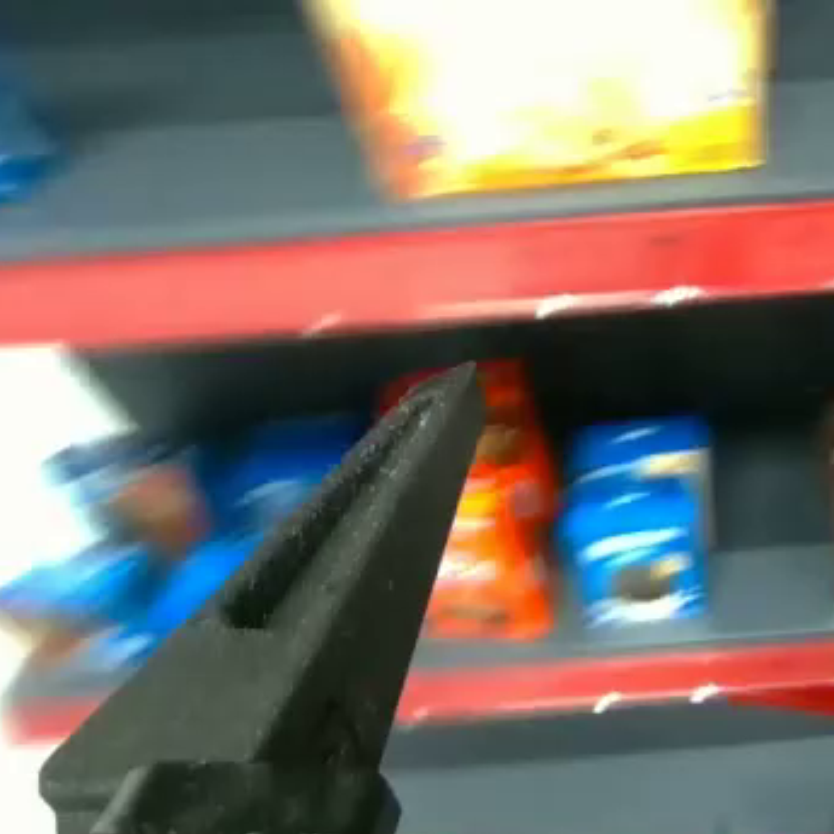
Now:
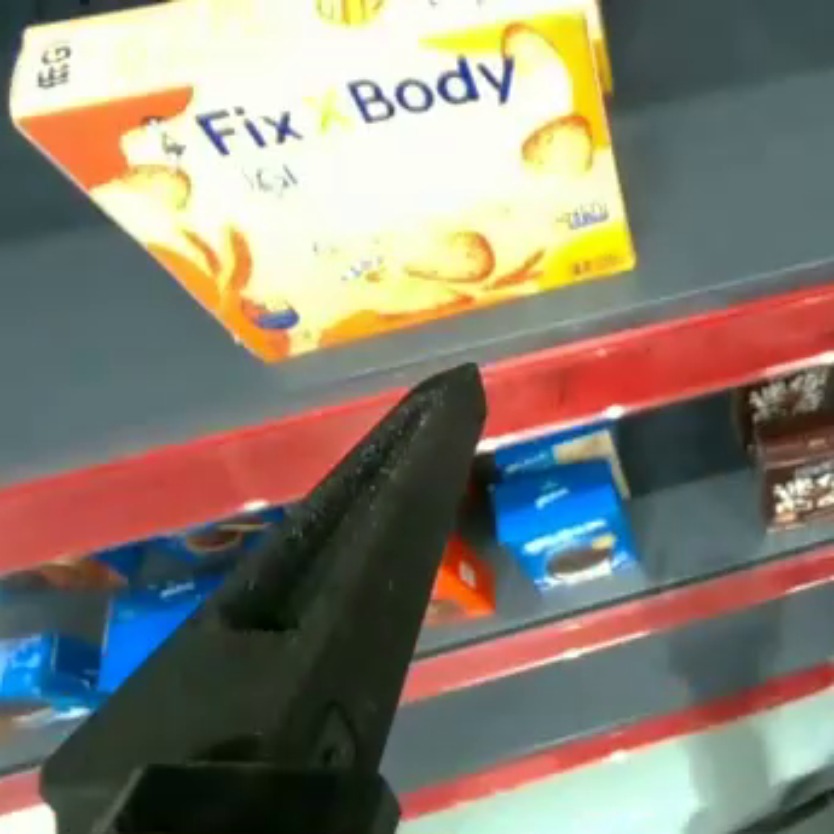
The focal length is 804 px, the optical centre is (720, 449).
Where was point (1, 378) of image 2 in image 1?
[188, 194]
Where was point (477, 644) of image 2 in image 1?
[514, 665]
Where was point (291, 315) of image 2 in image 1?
[426, 145]
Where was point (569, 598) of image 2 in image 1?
[621, 634]
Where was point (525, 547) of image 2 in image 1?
[585, 551]
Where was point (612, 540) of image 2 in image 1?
[681, 568]
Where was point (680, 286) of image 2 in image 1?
[793, 182]
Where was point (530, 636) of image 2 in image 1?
[573, 668]
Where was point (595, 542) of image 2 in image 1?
[662, 565]
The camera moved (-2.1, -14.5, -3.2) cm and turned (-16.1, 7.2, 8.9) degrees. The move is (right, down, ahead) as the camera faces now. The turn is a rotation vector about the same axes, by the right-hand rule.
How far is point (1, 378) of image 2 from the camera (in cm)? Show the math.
Match in image 1: (188, 194)
Lens distortion: small
With the camera's turn undone = (188, 194) rotated by (16.1, -7.2, -8.9) degrees = (-125, -10)
Disparity in y = -10 − 378 = -388 px
Pixels from centre = -10 − 449 = -459 px
Depth = (focal length × move down − pixels from centre × move ahead) / disparity = (804 × (-14.5) − (-459) × (-3.2)) / (-388) = (-11658 − 1468.8) / (-388) = -13126.8 / (-388) = 33.8 cm
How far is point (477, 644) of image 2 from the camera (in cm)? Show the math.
Match in image 1: (514, 665)
Lens distortion: small
With the camera's turn undone = (514, 665) rotated by (16.1, -7.2, -8.9) degrees = (432, 475)
Disparity in y = 475 − 644 = -169 px
Pixels from centre = 475 − 449 = 26 px
Depth = (focal length × move down − pixels from centre × move ahead) / disparity = (804 × (-14.5) − 26 × (-3.2)) / (-169) = (-11658 − (-83.2)) / (-169) = -11574.8 / (-169) = 68.5 cm
